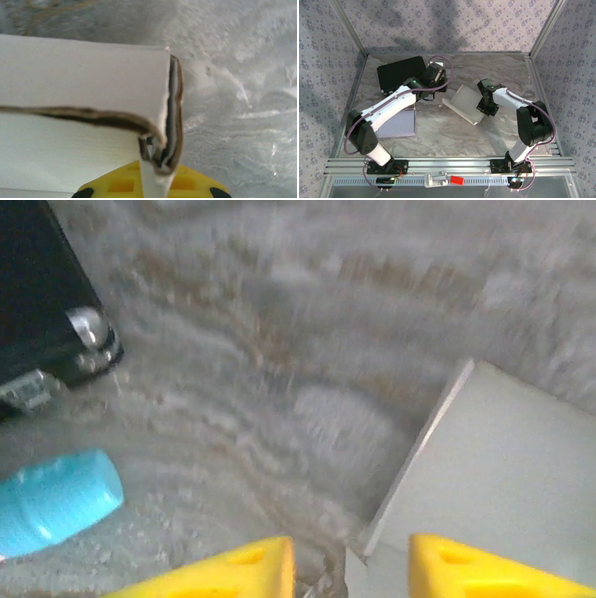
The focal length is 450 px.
Input: How far forward, along the gripper's axis, is the blue cylinder seen at (44, 499) from the tips of the jaws? Give it in m. Number only.
Output: 0.112
Input: is the gripper right of the blue cylinder seen at (44, 499)
Reply YES or NO.
Output: YES
